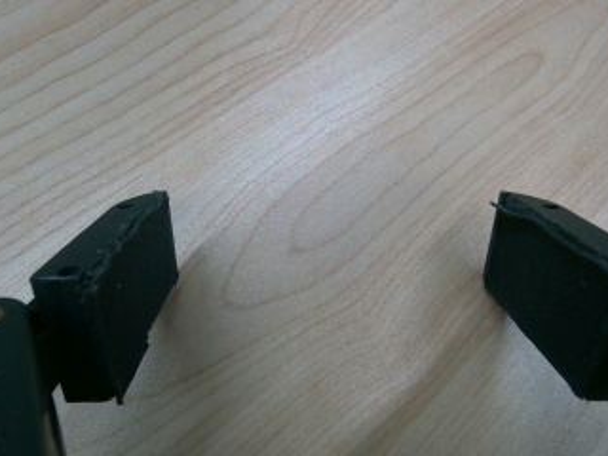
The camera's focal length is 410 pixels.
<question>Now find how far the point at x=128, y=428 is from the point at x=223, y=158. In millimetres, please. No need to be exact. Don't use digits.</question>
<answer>Seventy millimetres</answer>
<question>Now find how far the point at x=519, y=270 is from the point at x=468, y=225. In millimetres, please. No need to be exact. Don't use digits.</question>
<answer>Thirty millimetres</answer>
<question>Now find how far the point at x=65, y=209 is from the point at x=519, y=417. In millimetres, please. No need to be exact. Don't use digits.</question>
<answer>One hundred twenty-one millimetres</answer>
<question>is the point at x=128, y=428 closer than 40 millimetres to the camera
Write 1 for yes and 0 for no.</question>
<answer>0</answer>
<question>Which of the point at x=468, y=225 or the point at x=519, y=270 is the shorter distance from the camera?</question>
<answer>The point at x=519, y=270</answer>
